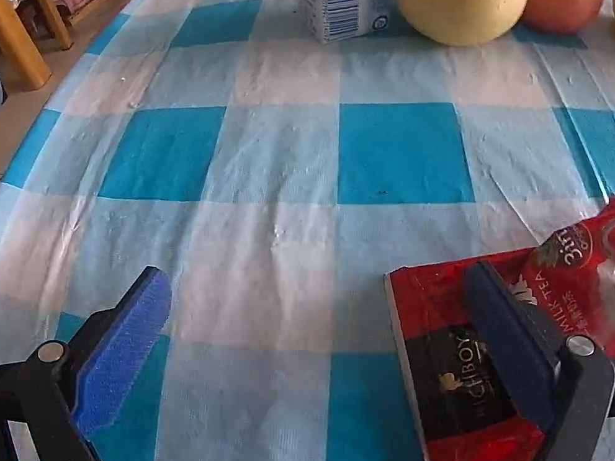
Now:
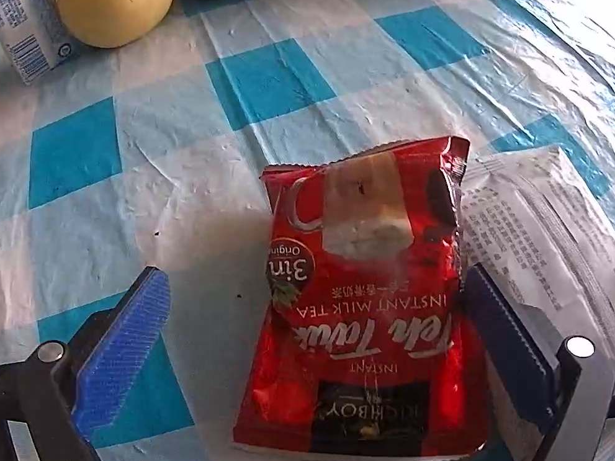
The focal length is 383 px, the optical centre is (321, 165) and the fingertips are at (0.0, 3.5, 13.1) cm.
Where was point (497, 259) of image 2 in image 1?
out of view
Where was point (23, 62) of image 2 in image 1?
[331, 17]
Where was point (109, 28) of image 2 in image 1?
[460, 24]
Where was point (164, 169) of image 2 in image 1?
[524, 216]
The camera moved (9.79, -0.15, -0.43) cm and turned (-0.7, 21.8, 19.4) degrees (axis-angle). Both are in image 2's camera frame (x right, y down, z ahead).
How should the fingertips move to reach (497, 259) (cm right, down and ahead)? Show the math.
Match in image 1: out of view, so can't triangulate
Depth by eye ~ 11.6 cm
Right of the camera ~ 5.9 cm
Down from the camera ~ 3.2 cm
Offset = (right, down, depth) - fingertips = (5.9, 3.2, 11.6) - (0.0, 3.5, 13.1) = (5.9, -0.3, -1.5) cm
Between the fingers? no
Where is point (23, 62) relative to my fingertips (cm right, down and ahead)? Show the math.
Match in image 1: (331, 17)
Lens distortion: too large to triangulate
Depth by eye ~ 18.4 cm
Right of the camera ~ -19.2 cm
Down from the camera ~ -6.6 cm
Offset = (right, down, depth) - fingertips = (-19.2, -6.6, 18.4) - (0.0, 3.5, 13.1) = (-19.2, -10.1, 5.3) cm
Between the fingers? no
